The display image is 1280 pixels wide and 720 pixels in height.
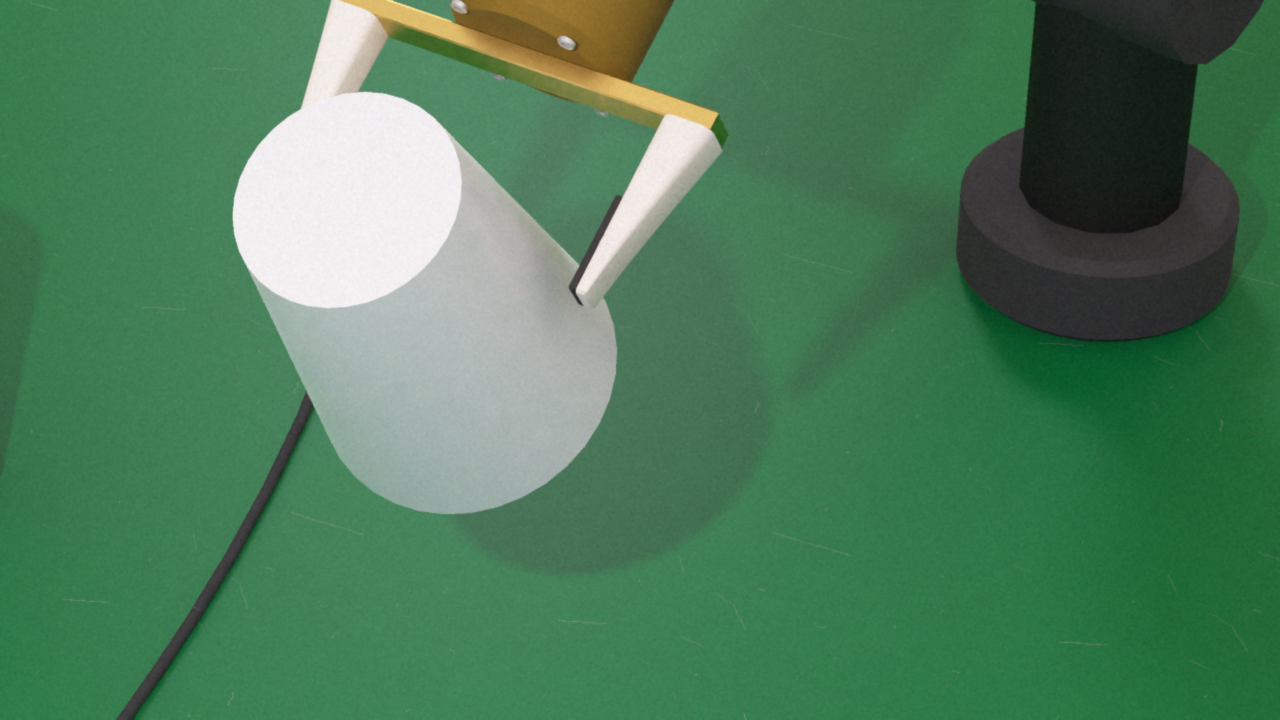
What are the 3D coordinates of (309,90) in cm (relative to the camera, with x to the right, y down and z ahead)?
(-9.2, -7.5, 100.0)

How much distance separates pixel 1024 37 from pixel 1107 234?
0.627 ft

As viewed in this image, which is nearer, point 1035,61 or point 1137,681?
point 1137,681

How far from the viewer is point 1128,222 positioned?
126.8cm

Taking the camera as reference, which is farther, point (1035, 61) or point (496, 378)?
point (1035, 61)

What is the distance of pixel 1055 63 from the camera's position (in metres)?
1.24

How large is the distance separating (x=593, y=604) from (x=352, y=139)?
27.3cm

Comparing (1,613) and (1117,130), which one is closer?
(1,613)

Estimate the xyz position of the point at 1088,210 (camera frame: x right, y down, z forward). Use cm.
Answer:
(15.8, -5.3, 126.6)

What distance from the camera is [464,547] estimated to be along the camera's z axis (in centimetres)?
118.3

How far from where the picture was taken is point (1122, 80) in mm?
1232

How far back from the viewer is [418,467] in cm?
98.5

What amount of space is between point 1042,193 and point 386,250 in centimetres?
41.5

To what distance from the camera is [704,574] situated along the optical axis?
1.17 metres

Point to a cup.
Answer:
(420, 306)

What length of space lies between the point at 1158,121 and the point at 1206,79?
17.9 cm

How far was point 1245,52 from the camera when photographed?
143.4 centimetres

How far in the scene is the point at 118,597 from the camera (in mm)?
1161
